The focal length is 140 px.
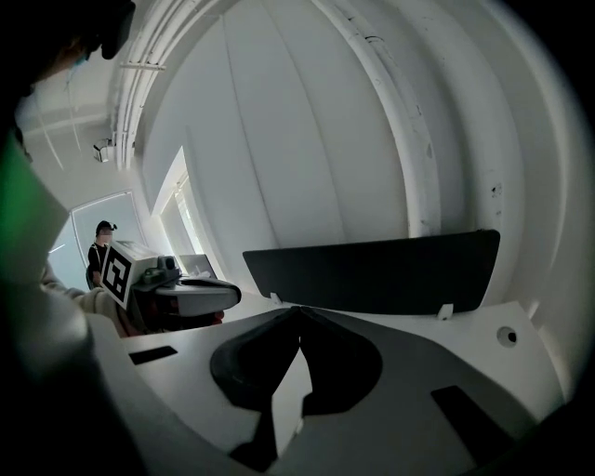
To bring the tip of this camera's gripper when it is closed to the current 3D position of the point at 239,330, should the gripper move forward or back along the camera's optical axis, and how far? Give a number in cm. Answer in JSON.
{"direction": "back", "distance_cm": 4.4}

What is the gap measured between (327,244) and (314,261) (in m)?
0.128

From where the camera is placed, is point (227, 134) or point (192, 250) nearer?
point (227, 134)

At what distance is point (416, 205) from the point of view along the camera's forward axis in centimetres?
26.0

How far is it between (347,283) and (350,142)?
411mm

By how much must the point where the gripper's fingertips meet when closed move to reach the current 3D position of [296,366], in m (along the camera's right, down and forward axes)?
(-0.005, 0.300, 0.202)

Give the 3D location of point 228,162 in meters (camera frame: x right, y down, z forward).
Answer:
(-0.342, -0.365, 0.575)

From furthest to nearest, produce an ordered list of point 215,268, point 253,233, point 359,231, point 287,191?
point 215,268 > point 253,233 > point 287,191 > point 359,231

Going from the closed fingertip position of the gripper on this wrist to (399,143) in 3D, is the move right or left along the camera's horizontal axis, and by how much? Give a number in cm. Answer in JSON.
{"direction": "right", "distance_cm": 22.7}

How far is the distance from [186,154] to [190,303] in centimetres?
108.1

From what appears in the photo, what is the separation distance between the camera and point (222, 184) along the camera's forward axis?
64.1cm

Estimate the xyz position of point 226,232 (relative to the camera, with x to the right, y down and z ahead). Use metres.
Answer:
(-0.430, -0.036, 0.761)

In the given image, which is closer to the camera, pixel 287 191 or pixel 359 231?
pixel 359 231

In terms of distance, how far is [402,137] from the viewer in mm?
223

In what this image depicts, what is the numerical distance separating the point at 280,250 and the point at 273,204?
0.675 ft

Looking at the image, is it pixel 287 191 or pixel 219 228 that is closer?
pixel 287 191

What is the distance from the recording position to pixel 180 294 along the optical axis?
0.122 metres

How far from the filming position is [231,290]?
0.535 feet

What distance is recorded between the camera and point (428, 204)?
24.4 centimetres

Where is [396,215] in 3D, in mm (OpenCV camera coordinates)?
(288, -71, 371)

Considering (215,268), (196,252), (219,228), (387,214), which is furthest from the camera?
(196,252)

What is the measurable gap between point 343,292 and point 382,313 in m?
0.141

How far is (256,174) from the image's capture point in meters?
0.534

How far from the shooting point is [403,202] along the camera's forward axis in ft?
1.147

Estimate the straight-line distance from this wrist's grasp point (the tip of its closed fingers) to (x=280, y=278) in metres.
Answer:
0.421

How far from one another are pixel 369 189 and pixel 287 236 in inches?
13.81

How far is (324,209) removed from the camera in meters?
0.465
